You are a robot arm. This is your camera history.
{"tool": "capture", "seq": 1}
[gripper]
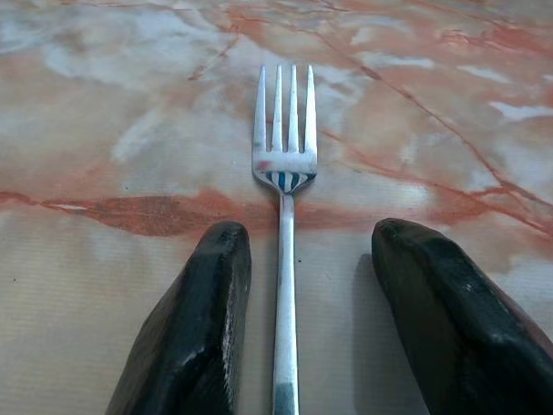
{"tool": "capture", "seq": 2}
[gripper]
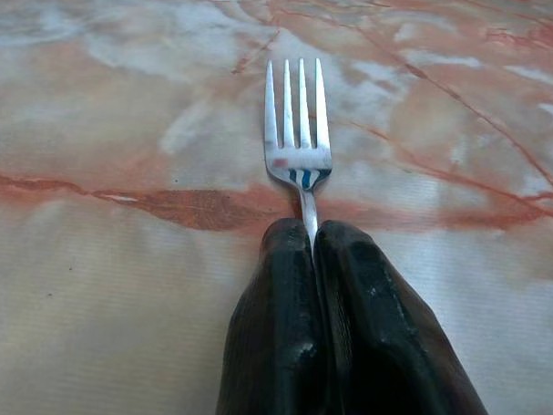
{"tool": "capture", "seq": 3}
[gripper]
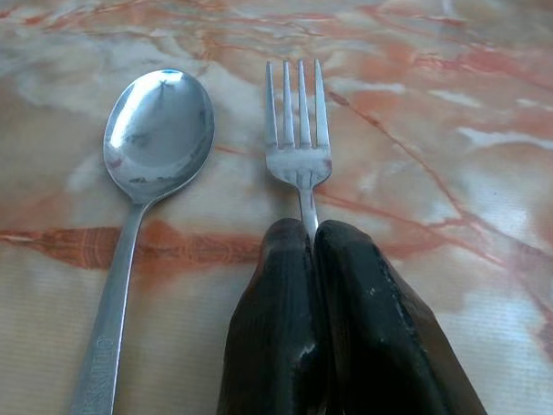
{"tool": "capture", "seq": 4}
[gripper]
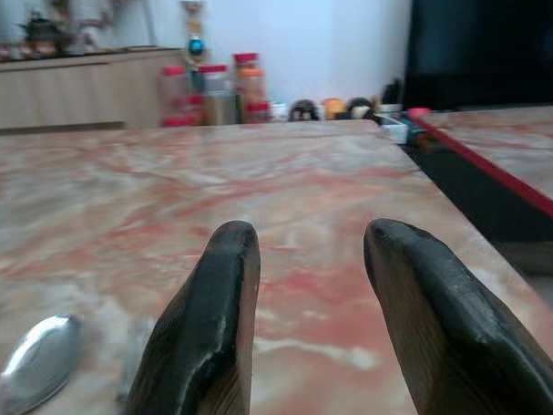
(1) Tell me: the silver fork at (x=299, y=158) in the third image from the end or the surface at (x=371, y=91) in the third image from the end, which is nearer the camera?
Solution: The silver fork at (x=299, y=158) in the third image from the end.
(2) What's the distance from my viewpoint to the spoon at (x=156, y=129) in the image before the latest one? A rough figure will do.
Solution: Approximately 0.13 metres.
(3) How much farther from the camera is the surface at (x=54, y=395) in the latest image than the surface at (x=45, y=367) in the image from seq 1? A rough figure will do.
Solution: 0.11 metres.
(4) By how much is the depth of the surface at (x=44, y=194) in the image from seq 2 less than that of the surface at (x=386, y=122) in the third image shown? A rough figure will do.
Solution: 0.04 metres.
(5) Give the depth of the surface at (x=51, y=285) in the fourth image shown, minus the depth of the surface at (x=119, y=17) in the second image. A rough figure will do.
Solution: 0.10 metres.
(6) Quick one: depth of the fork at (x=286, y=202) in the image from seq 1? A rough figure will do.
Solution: Approximately 0.12 metres.
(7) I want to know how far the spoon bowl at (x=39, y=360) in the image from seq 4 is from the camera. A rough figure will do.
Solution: Approximately 0.20 metres.
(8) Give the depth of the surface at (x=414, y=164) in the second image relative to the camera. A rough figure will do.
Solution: Approximately 0.13 metres.
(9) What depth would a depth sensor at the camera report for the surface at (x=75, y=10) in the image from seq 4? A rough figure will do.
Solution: Approximately 1.15 metres.
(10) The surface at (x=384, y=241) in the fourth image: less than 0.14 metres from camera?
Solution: Yes.
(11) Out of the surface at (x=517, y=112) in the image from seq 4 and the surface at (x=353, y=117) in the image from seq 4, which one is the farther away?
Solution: The surface at (x=353, y=117) in the image from seq 4.
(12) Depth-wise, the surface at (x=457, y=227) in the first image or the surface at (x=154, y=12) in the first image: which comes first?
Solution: The surface at (x=457, y=227) in the first image.
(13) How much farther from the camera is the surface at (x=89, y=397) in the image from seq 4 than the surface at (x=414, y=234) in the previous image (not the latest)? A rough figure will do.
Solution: 0.08 metres.
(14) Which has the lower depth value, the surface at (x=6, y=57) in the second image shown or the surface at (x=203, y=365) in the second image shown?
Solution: The surface at (x=203, y=365) in the second image shown.
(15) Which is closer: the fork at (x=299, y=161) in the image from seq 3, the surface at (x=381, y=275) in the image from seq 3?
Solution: The surface at (x=381, y=275) in the image from seq 3.
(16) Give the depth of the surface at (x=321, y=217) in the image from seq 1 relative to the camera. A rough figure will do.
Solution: Approximately 0.12 metres.
